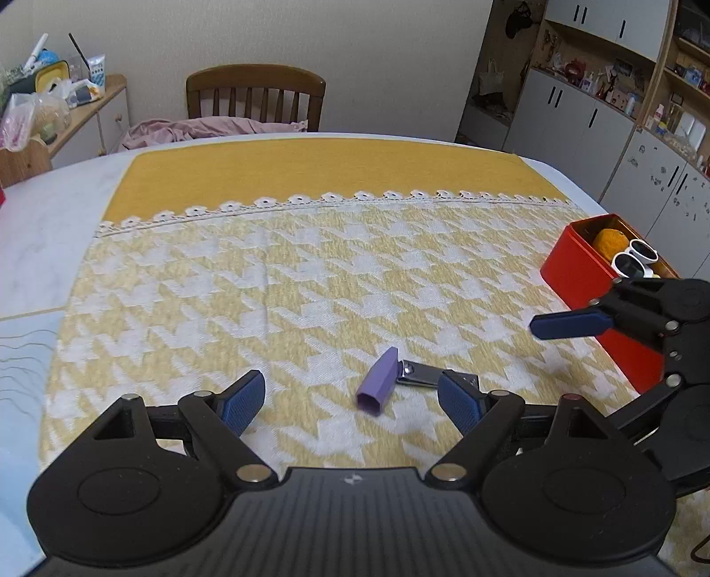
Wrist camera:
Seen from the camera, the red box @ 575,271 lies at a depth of 26.9 cm.
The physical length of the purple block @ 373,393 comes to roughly 4.3 cm.
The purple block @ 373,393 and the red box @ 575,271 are 23.7 cm apart.
